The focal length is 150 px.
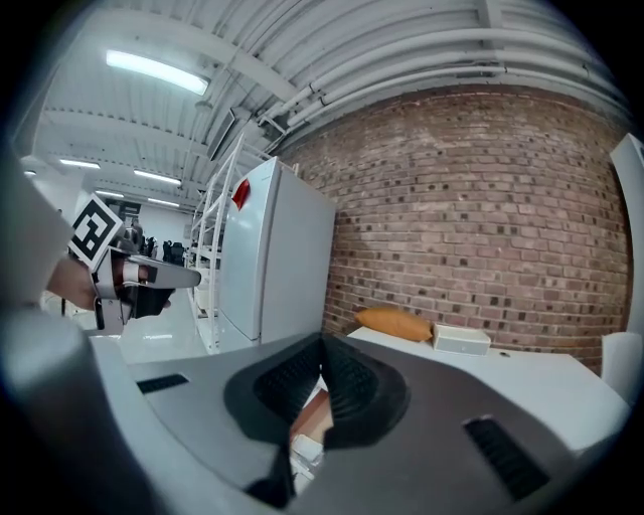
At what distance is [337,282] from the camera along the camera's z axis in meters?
1.074

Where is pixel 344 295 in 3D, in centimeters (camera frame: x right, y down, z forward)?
(14.3, 24.7, 103.0)

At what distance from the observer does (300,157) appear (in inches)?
60.26

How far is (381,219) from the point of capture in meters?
0.915

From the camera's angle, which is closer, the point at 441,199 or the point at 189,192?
the point at 441,199

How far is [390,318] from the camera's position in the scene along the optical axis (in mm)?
674

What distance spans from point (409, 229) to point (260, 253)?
2.636 feet

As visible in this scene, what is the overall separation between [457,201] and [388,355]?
97.1cm

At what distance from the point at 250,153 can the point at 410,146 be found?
1235 millimetres

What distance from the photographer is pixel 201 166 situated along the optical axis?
8.647 feet

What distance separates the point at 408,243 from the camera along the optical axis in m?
0.806

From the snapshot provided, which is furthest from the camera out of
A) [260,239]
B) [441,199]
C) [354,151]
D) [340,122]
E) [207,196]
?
[207,196]

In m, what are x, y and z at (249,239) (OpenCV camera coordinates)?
(-0.350, -0.092, 0.663)

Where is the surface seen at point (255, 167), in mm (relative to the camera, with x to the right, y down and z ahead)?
(-638, -855, 1208)

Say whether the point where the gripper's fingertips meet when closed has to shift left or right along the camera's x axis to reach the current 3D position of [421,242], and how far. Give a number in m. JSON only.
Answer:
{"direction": "right", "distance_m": 0.548}

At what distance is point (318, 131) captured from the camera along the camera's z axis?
1408 millimetres

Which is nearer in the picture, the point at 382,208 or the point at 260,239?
the point at 260,239

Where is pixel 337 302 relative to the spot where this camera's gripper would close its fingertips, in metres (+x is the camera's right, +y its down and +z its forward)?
(0.104, 0.252, 0.952)

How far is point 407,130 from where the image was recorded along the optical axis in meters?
0.821

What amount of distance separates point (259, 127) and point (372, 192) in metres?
1.693

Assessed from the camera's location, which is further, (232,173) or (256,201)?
(232,173)

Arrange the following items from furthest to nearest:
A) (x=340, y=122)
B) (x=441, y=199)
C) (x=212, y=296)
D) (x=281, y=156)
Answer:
(x=281, y=156) → (x=340, y=122) → (x=212, y=296) → (x=441, y=199)

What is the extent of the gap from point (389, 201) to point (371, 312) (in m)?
0.681

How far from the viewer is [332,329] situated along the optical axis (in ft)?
3.489

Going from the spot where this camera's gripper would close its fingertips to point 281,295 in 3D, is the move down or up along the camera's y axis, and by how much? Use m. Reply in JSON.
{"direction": "down", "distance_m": 0.126}

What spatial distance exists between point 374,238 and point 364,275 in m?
0.241

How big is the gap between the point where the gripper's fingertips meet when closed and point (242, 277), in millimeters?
691
